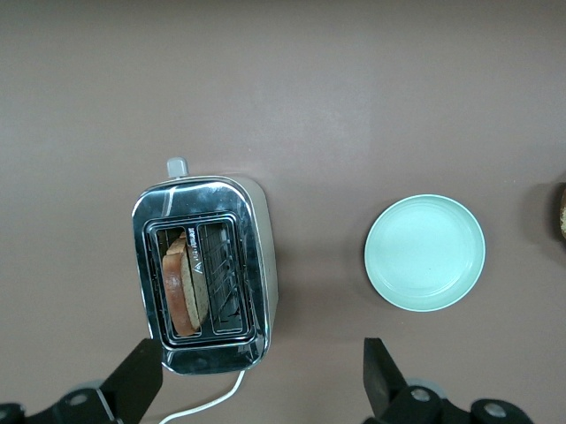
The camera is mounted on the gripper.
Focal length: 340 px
Prompt: Tell me how much farther the gripper must advance to line up with the toaster at column 218, row 214. Use mm. Answer in JSON.
Response: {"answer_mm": 245}

Prompt: Am I to the right of the toaster at column 218, row 214, meaning I should slide left? Answer in JSON.
Response: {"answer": true}

Prompt: From the hand camera, give the toaster at column 218, row 214's vertical offset from the gripper centerline. Use mm. Answer in JSON. Count down as positive.
Response: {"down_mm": -43}

